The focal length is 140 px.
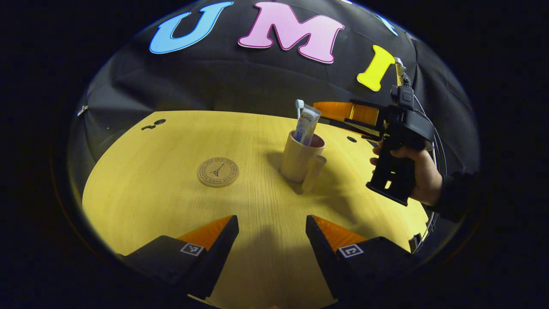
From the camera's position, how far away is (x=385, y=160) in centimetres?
15.3

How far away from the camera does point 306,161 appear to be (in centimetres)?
26.0

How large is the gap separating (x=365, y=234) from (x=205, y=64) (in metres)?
0.73

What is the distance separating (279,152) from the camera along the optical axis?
377 mm

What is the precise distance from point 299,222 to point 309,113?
0.703ft

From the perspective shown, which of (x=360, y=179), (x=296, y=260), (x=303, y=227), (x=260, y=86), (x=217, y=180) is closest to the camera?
(x=296, y=260)

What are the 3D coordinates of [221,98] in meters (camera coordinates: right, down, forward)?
(-0.216, -0.276, 0.478)

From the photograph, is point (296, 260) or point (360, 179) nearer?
point (296, 260)

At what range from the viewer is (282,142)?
0.42 m

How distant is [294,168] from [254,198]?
0.349 ft

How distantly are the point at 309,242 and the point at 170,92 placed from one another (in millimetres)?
718

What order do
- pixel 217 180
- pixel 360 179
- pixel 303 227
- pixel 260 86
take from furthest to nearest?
pixel 260 86
pixel 360 179
pixel 217 180
pixel 303 227

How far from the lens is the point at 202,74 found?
1.211ft

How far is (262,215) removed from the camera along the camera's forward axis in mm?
217

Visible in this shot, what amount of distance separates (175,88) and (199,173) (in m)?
0.46

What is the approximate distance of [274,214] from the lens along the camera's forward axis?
22.2 cm

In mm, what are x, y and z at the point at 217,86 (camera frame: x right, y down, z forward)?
(-219, -314, 431)

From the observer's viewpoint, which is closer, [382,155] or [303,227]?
[382,155]

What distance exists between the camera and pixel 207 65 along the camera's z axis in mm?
338

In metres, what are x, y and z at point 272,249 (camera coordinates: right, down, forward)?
(-0.002, 0.157, 0.167)

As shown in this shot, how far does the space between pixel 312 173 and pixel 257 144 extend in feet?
0.69

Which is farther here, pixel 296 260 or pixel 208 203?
pixel 208 203

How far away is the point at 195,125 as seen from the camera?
417 mm
